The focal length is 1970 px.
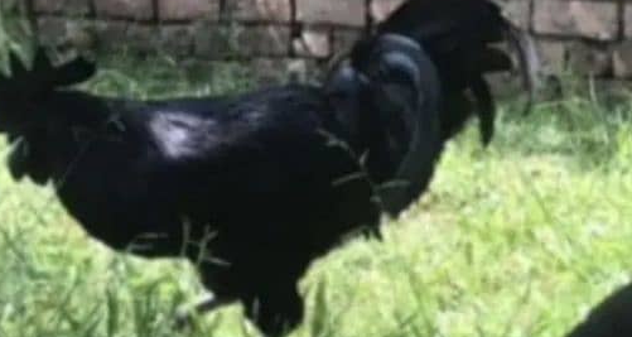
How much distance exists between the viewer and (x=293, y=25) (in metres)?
7.39

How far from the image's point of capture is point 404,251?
484 centimetres

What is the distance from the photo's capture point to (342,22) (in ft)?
23.8

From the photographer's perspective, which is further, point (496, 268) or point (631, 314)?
point (496, 268)

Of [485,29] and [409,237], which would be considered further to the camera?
[409,237]

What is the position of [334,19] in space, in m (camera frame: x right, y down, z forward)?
(0.07, -0.55, 7.27)

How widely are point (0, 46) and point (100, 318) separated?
3784 millimetres

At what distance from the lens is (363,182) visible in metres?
3.92

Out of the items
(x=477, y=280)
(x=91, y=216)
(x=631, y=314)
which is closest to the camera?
(x=631, y=314)

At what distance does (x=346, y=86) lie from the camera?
4062mm

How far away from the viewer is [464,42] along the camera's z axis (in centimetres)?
421

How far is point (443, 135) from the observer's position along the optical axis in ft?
13.8

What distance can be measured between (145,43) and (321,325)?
12.7 ft

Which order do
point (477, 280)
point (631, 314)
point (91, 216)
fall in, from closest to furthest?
1. point (631, 314)
2. point (91, 216)
3. point (477, 280)

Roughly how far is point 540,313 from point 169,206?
91 cm

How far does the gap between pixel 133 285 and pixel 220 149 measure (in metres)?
0.42

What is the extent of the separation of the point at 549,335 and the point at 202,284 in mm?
717

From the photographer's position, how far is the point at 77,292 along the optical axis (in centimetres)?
399

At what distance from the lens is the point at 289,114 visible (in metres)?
3.91

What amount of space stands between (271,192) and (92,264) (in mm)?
748

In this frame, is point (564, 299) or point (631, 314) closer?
point (631, 314)

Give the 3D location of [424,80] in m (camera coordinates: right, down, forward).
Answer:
(0.22, -0.18, 4.06)

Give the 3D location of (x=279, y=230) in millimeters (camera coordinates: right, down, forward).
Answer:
(-71, 120, 3830)
